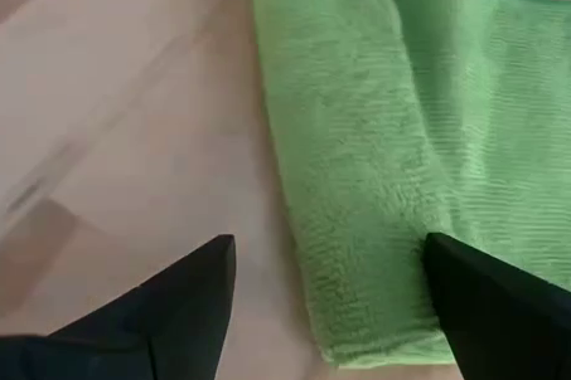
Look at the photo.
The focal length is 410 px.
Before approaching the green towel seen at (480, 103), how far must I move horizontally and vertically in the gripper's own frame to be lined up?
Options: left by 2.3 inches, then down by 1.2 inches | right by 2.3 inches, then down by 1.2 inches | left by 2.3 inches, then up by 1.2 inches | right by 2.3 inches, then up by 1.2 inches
right by 2.3 inches, then up by 1.2 inches
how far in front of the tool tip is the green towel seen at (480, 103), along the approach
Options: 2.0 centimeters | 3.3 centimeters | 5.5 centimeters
5.5 centimeters
